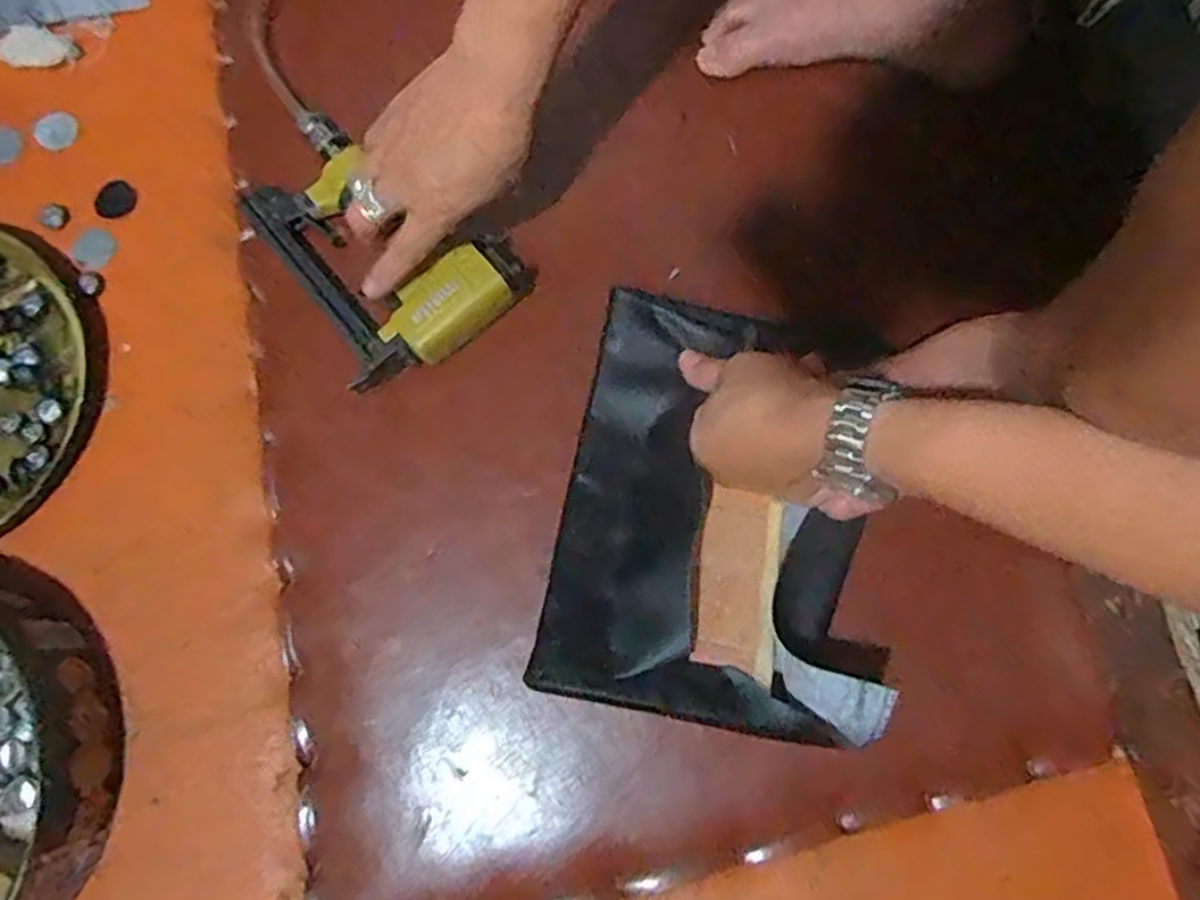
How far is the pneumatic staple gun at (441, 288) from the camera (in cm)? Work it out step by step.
Opposite edges: (248, 187), (462, 347)
Actual span ≈ 19.4 cm
Span in pixels = √((462 - 248)² + (347 - 187)²) = 267 px
Focal length ≈ 740 px
Distance from the camera = focal length × actual span / span in pixels = 740 × 19.4 / 267 = 53.8 cm
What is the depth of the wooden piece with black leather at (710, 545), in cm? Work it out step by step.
Opposite edges: (791, 322), (701, 722)
Actual span ≈ 26.6 cm
Span in pixels = √((791 - 701)² + (722 - 322)²) = 410 px
Distance from the camera = focal length × actual span / span in pixels = 740 × 26.6 / 410 = 48.0 cm
